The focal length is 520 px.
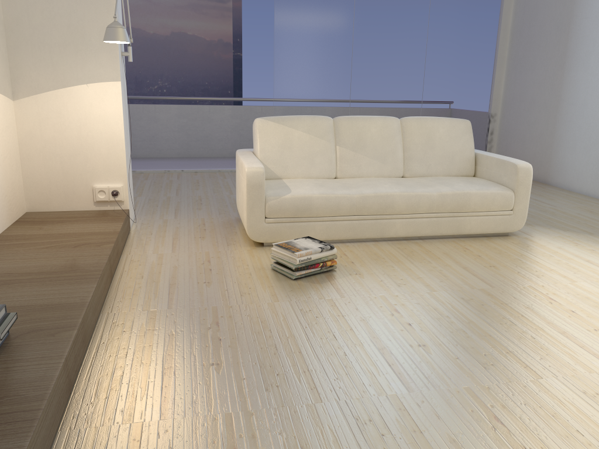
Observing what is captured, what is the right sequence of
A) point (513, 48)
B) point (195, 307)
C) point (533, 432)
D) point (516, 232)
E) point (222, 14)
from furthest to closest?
point (222, 14)
point (513, 48)
point (516, 232)
point (195, 307)
point (533, 432)

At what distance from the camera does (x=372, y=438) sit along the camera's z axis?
5.49 ft

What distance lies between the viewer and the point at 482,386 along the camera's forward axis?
198 cm

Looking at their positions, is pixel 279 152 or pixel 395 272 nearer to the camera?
pixel 395 272

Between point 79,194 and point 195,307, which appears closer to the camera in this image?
point 195,307

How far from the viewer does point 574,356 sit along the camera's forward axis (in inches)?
87.2

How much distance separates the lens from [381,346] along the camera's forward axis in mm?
2263

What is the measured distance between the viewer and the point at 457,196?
380 cm

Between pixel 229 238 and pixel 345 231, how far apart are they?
85cm

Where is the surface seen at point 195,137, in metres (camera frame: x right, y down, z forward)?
(-1.50, -1.25, 7.45)

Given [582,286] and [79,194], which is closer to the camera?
[582,286]

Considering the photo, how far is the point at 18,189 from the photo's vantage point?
358 centimetres

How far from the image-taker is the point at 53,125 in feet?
11.9

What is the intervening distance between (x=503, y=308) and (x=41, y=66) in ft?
10.8

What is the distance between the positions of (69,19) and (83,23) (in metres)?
0.09

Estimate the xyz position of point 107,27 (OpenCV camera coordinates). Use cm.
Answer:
(-110, -113, 298)

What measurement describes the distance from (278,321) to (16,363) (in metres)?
1.12

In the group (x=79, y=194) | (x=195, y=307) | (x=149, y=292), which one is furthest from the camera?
(x=79, y=194)

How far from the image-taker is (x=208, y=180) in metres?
5.95

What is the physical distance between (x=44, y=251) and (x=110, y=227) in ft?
1.81

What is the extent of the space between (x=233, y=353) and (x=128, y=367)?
0.42 metres

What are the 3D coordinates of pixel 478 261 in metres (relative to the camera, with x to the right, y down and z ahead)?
(1.18, 0.24, 3.41)

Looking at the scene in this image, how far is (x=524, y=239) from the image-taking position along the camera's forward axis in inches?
155
